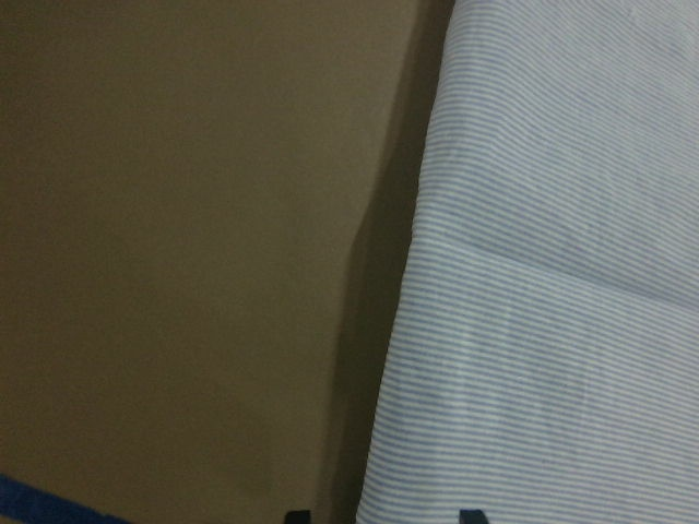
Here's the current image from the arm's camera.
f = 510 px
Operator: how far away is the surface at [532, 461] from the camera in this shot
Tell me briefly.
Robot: The surface at [532, 461] sits about 17.9 cm away.
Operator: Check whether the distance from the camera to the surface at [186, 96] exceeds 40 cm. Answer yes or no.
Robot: no
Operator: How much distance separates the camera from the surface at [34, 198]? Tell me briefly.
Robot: The surface at [34, 198] sits about 14.5 cm away.
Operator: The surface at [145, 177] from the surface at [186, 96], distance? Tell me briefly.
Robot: That's roughly 2.9 cm.
